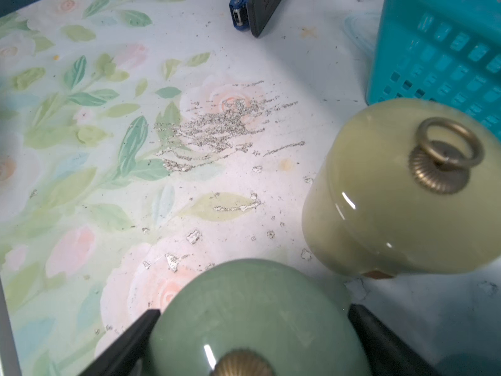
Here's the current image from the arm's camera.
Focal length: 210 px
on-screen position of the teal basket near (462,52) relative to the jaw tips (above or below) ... Above.
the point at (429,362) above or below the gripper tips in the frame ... Below.
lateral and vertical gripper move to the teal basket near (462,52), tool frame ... 5.0 in right, then 4.0 in up.
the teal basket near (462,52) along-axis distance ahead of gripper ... 3.6 in.
